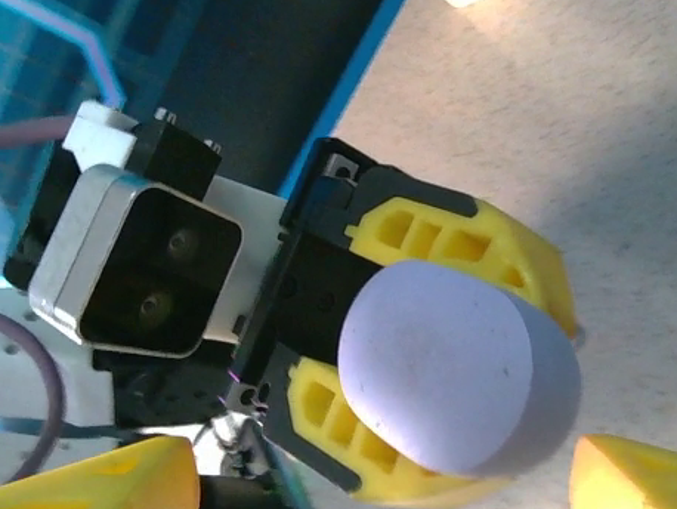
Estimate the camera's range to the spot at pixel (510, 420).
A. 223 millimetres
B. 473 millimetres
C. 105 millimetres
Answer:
C
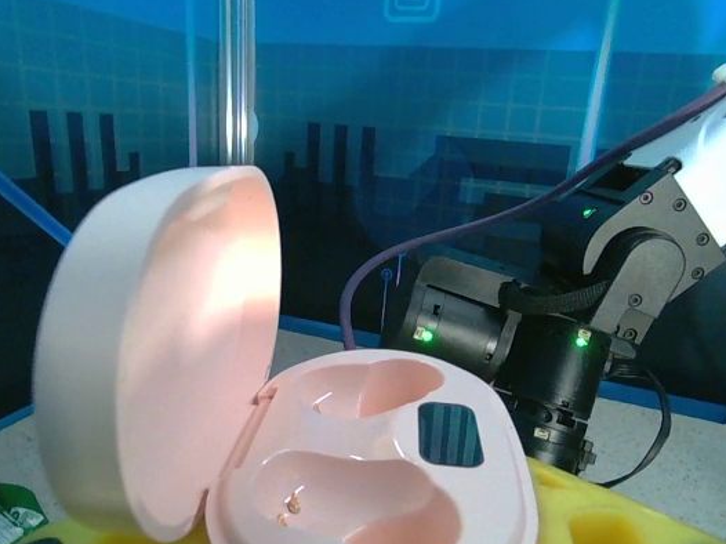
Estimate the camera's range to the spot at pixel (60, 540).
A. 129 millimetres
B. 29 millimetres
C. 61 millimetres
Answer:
C
